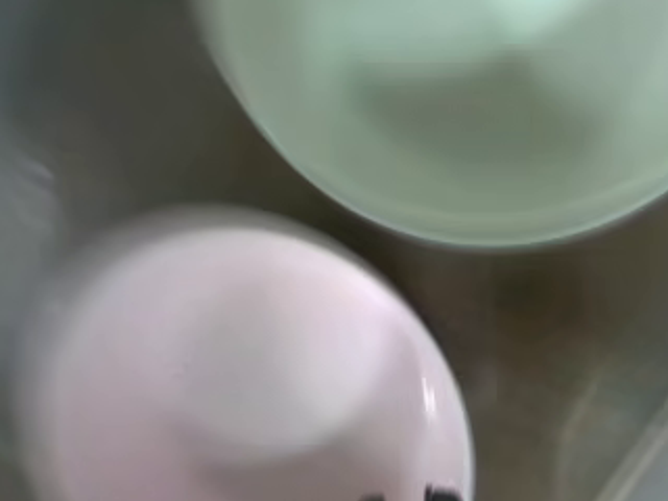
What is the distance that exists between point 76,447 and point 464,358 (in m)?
0.143

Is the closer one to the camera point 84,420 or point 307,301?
point 307,301

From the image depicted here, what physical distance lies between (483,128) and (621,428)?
0.101 m

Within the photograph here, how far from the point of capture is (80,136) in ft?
0.770

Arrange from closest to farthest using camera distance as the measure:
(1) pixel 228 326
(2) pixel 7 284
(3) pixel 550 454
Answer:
(3) pixel 550 454 < (1) pixel 228 326 < (2) pixel 7 284

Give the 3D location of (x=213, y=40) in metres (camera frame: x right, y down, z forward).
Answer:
(-0.037, -0.065, 0.218)

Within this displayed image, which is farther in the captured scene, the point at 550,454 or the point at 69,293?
the point at 69,293

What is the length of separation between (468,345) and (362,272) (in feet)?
0.133

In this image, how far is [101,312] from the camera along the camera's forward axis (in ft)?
0.790

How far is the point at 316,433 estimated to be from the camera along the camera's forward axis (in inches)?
8.88

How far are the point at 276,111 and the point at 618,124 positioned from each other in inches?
3.84

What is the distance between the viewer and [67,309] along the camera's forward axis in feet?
0.805

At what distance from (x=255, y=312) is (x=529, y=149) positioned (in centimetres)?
10.2

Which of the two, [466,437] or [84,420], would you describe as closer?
[466,437]

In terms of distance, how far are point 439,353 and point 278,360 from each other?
0.054m

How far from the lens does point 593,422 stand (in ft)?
0.659

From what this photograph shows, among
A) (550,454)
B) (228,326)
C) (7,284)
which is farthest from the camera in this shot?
(7,284)

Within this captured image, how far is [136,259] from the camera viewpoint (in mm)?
235

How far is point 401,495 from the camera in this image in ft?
0.722

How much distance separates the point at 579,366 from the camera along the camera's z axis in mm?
200

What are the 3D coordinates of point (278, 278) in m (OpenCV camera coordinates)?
(-0.017, 0.009, 0.222)

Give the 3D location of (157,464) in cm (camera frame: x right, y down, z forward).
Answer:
(-6.2, 7.6, 24.1)

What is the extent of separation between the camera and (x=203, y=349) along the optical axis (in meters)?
0.233
